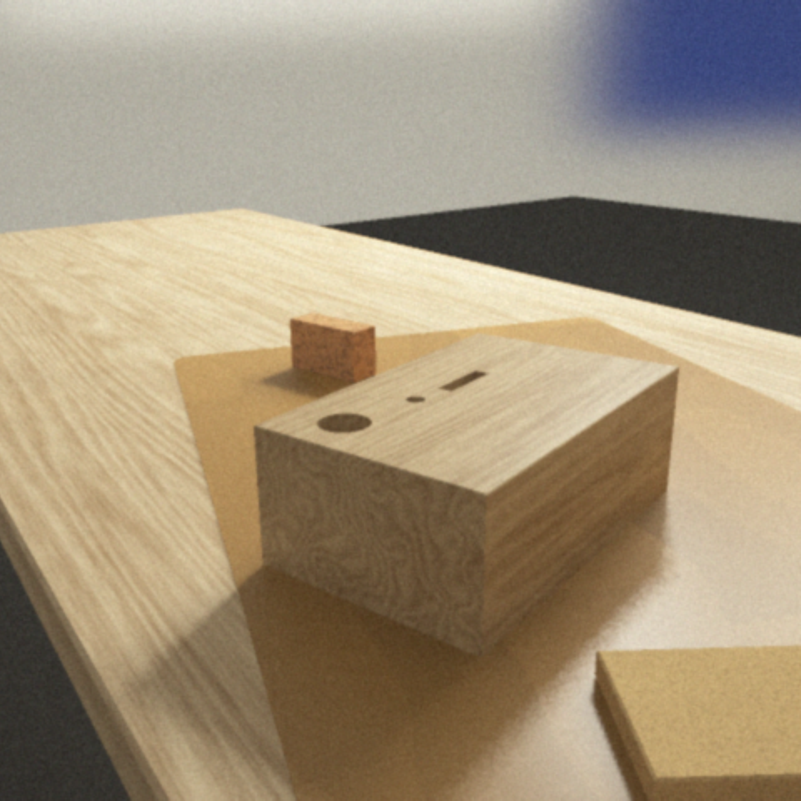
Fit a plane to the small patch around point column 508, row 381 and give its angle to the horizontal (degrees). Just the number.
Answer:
0
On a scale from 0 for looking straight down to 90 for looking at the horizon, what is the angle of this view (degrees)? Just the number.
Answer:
71
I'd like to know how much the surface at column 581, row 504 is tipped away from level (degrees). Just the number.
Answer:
90
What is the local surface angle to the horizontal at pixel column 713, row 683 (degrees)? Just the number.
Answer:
0
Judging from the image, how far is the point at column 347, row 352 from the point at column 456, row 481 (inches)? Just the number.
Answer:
11.2
